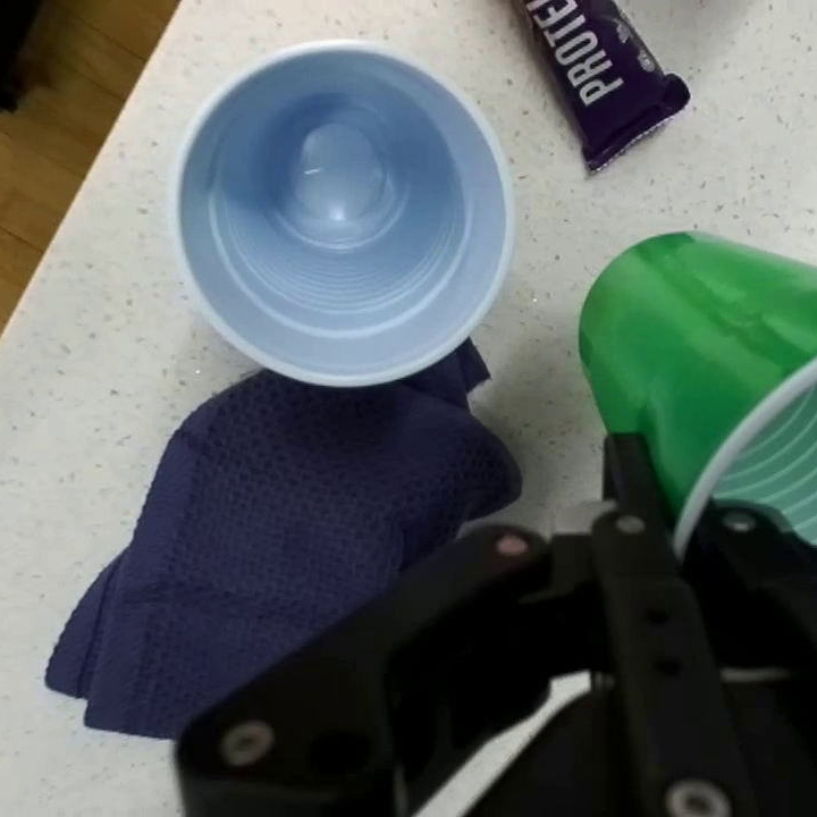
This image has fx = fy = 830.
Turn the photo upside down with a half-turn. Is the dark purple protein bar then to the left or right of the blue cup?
left
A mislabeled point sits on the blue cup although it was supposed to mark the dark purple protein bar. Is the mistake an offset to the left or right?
left
